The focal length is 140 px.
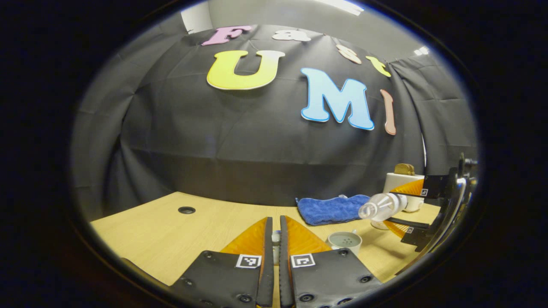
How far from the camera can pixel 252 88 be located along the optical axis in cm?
47.2

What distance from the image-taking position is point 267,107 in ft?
1.58

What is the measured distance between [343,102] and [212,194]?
0.71 m

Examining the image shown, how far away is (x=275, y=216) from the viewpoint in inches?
15.79

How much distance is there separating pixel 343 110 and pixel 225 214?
644 millimetres

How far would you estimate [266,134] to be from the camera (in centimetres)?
48.0

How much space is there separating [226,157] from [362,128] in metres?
0.60

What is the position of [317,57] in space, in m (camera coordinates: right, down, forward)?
(0.235, -0.610, 0.517)

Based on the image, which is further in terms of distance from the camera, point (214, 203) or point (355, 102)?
point (355, 102)

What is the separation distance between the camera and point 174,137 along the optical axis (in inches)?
17.20

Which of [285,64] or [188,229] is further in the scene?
[285,64]

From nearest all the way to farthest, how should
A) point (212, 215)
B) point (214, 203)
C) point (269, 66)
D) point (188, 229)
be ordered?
point (188, 229) → point (212, 215) → point (214, 203) → point (269, 66)

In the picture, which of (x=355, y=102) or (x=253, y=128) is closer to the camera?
(x=253, y=128)

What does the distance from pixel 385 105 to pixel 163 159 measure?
1163mm

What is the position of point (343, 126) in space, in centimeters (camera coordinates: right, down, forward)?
(29.5, -15.0, 51.0)

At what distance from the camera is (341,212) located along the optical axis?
37.6 cm

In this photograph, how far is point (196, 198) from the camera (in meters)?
0.45

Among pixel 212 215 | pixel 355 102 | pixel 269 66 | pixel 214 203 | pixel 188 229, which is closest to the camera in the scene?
pixel 188 229

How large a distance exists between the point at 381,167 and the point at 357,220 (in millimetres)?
378

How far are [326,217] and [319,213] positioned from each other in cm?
3.0

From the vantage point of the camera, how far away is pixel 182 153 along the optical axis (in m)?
0.44

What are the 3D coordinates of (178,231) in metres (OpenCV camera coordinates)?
(-0.221, 0.195, 0.214)

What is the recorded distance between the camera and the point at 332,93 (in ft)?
1.67
